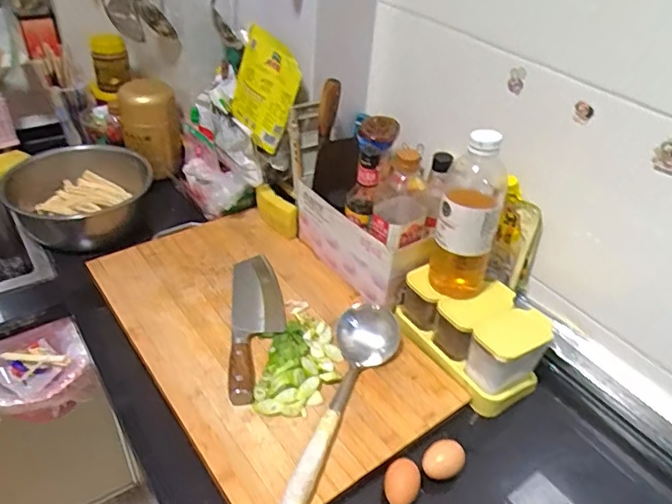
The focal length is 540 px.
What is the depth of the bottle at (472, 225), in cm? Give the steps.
Edge pixels: (488, 129), (453, 298)
Actual size ≈ 23.7 cm
Size in pixels = √((488 - 453)² + (298 - 129)²) = 173 px
Distance from the camera = focal length × actual size / size in pixels = 540 × 23.7 / 173 = 74.0 cm
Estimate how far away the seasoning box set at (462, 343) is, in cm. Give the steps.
Edge pixels: (418, 266), (531, 393)
Actual size ≈ 24.9 cm
Size in pixels = √((531 - 418)² + (393 - 266)²) = 170 px
Distance from the camera = focal length × actual size / size in pixels = 540 × 24.9 / 170 = 79.1 cm
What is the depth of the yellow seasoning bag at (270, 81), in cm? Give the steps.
Edge pixels: (279, 41), (254, 144)
Actual size ≈ 18.6 cm
Size in pixels = √((279 - 254)² + (144 - 41)²) = 106 px
Distance from the camera = focal length × actual size / size in pixels = 540 × 18.6 / 106 = 94.8 cm
